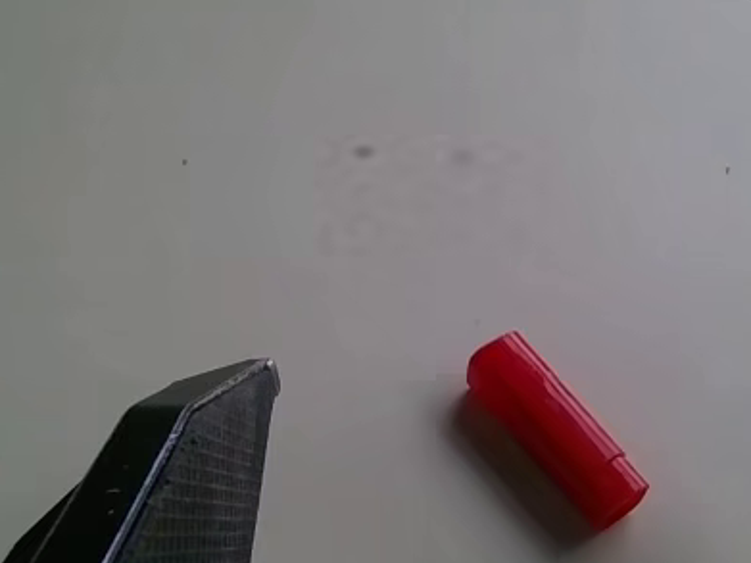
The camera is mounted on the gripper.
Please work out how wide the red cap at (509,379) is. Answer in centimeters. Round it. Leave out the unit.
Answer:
1
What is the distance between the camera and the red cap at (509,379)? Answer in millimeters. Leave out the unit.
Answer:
123
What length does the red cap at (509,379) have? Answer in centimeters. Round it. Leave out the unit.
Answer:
3
